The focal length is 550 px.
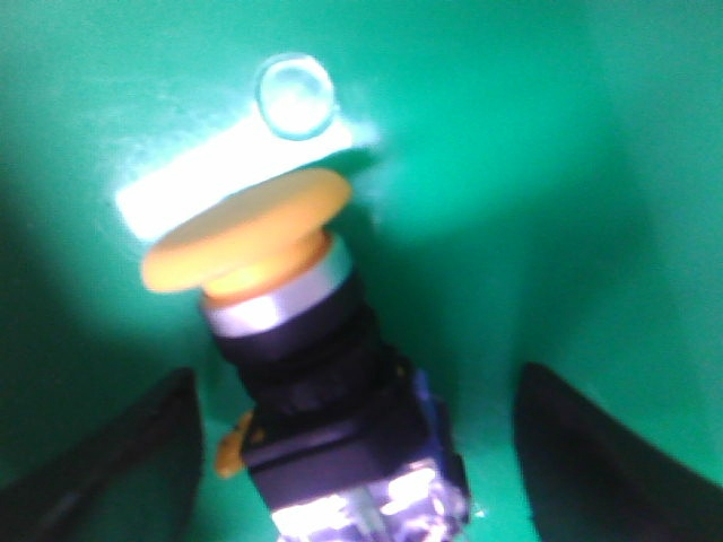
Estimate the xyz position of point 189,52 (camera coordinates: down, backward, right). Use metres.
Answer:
(-0.041, -0.112, -0.034)

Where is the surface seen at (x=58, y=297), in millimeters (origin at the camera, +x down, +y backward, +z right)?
(9, -128, -68)

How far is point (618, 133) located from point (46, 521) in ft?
0.382

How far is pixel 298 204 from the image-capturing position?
0.092 m

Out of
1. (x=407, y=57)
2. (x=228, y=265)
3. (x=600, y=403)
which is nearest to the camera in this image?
(x=228, y=265)

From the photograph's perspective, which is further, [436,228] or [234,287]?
[436,228]

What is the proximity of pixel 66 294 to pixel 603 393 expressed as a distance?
0.126 meters

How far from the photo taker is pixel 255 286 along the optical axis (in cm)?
9.3

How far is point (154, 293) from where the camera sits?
12.6cm

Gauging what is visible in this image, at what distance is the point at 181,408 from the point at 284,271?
1.25 inches

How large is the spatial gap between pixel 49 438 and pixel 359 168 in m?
0.101

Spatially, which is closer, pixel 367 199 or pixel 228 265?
pixel 228 265

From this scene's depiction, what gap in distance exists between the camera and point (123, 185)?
120 millimetres

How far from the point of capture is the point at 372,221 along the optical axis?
0.395 ft

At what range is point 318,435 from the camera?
0.097 meters

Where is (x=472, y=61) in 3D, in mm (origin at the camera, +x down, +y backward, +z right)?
(-39, -111, 23)

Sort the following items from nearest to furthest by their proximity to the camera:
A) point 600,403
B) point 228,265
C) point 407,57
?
point 228,265 < point 407,57 < point 600,403

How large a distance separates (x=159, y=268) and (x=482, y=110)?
7.0cm

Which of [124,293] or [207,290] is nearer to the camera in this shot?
[207,290]

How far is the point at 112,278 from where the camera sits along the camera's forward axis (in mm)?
126

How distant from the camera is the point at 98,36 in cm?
11.2

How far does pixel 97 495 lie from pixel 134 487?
11mm

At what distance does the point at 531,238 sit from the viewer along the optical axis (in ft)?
0.395
